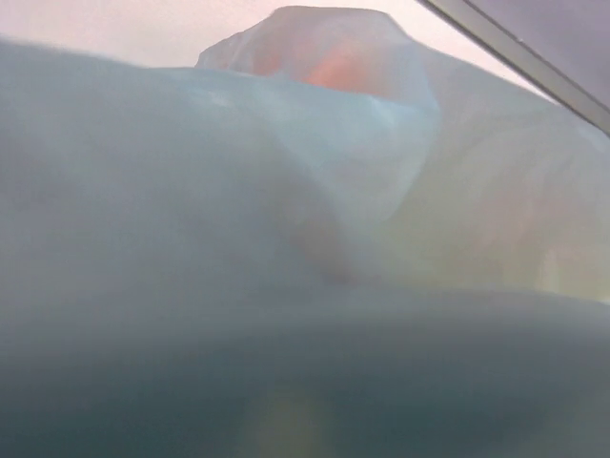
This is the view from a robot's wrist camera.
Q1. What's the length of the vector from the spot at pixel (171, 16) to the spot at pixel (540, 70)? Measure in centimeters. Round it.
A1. 31 cm

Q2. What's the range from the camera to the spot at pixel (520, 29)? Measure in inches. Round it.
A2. 12 in

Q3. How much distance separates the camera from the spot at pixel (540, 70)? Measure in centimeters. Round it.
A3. 32 cm

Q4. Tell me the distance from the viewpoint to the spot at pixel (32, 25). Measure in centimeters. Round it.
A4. 21 cm

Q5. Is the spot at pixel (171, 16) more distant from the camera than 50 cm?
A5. nope

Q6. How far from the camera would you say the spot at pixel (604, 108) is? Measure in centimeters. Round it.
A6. 34 cm

